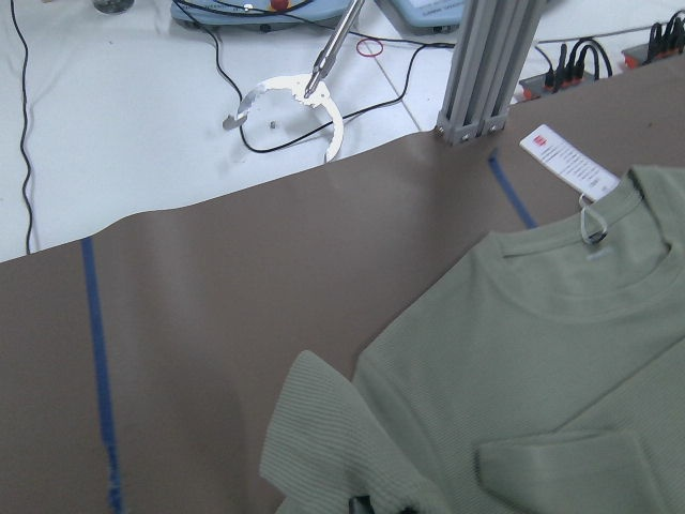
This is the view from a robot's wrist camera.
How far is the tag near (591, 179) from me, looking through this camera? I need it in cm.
52.5

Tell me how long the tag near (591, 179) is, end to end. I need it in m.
0.103

